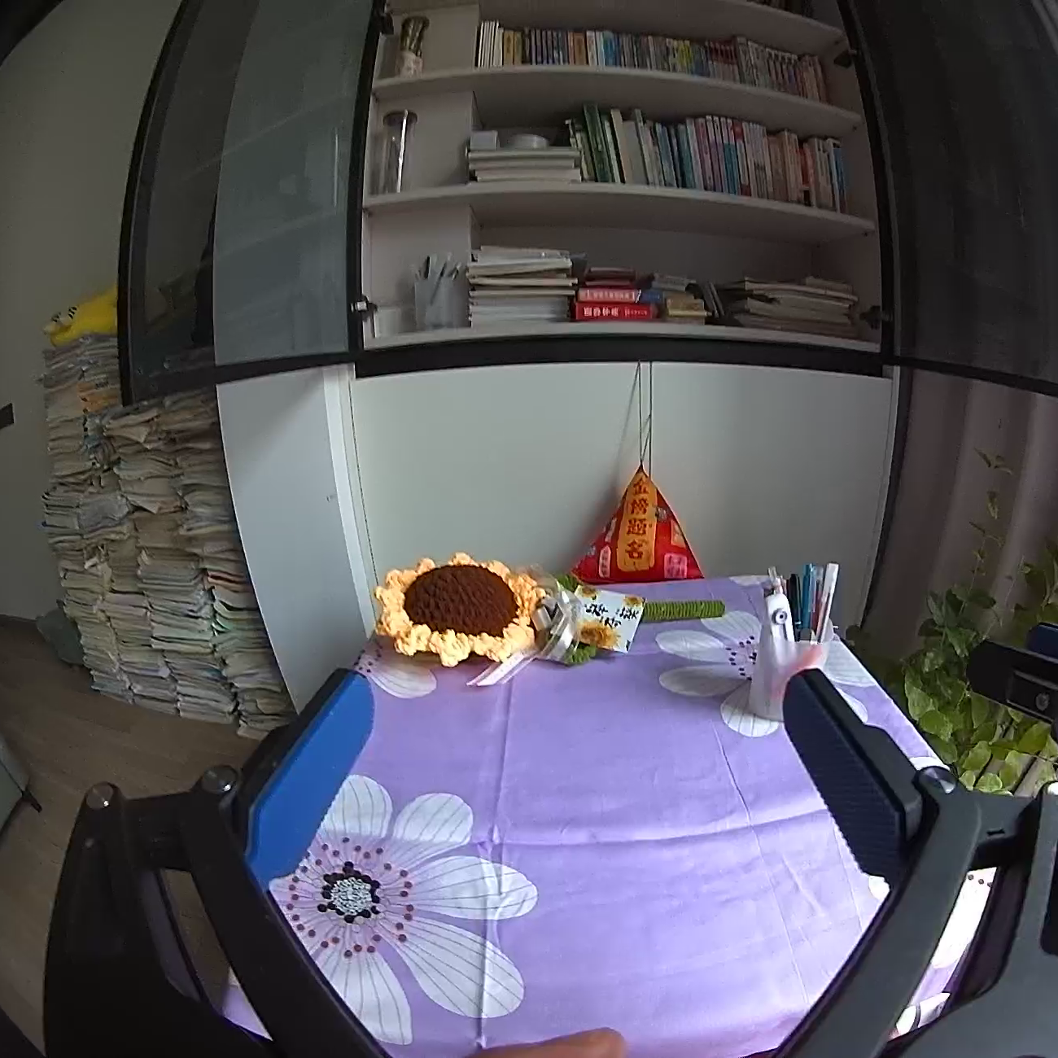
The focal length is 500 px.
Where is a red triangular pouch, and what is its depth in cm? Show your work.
Location: (636, 530)
Edges: (610, 518), (702, 577)
Size in the image = sqrt((702 - 610)^2 + (577 - 518)^2) = 109 px
Actual size ≈ 17.8 cm
Depth = focal length * actual size / size in the image = 500 * 17.8 / 109 = 81.7 cm
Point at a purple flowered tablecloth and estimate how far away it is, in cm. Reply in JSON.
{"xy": [623, 814], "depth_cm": 34.8}
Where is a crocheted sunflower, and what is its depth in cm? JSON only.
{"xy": [461, 607], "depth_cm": 53.4}
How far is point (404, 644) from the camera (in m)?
0.49
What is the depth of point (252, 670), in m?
0.96
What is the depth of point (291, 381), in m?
0.70
